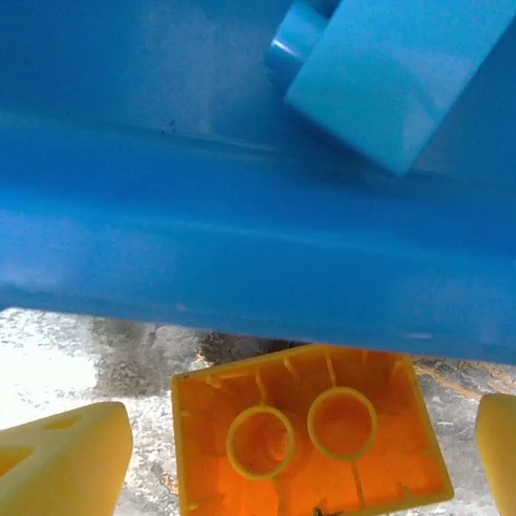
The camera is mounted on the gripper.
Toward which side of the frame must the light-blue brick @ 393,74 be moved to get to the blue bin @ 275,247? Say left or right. Left.
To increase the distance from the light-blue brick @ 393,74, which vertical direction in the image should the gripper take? Down.
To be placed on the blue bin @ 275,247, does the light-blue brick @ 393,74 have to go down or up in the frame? Down.
